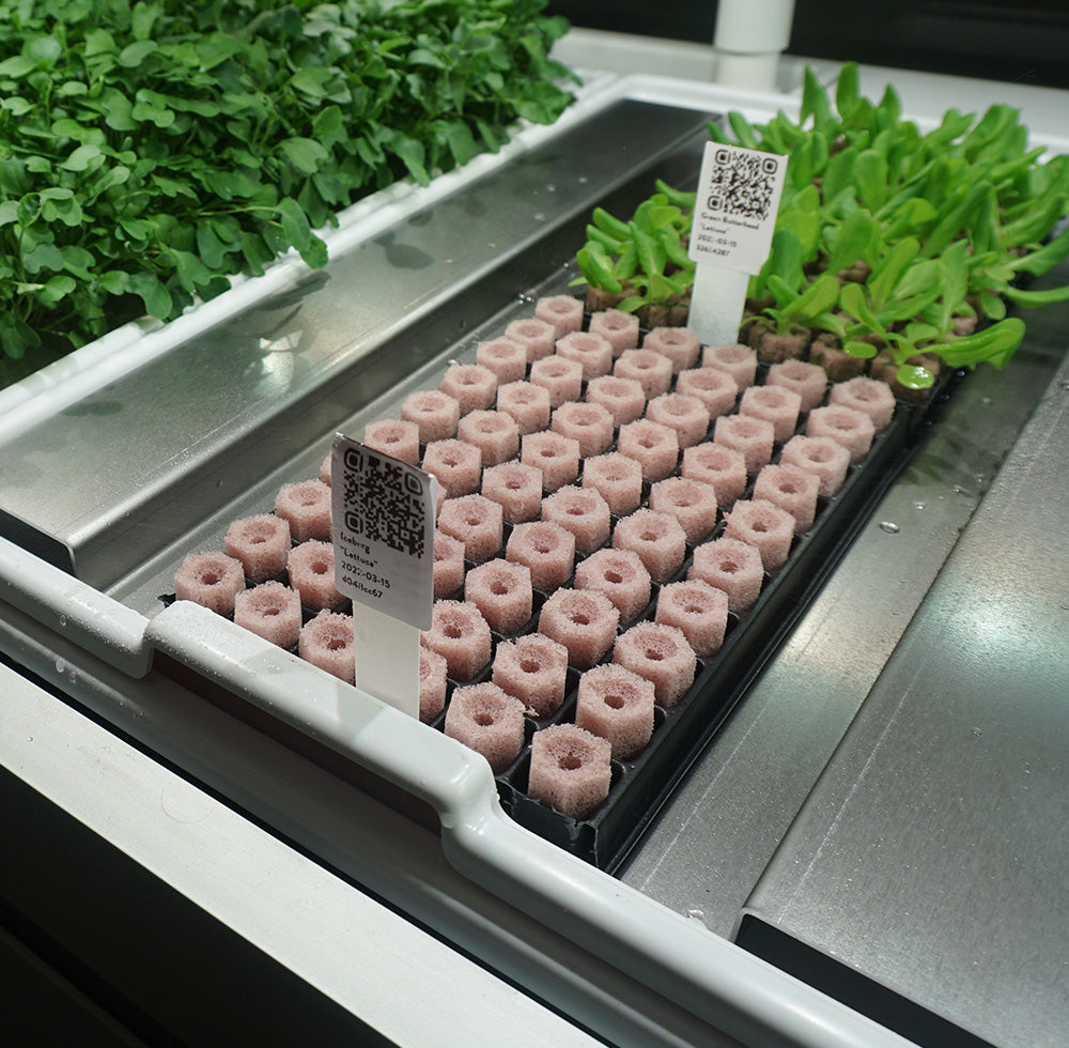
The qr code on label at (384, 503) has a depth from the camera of 56 cm.
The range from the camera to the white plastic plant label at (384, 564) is 57 cm.
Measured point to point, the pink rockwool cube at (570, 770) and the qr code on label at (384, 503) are 13 cm apart.
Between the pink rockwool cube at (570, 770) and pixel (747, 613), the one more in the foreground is the pink rockwool cube at (570, 770).
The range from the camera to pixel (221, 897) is 57 cm.
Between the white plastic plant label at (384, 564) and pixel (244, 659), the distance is 7 cm.
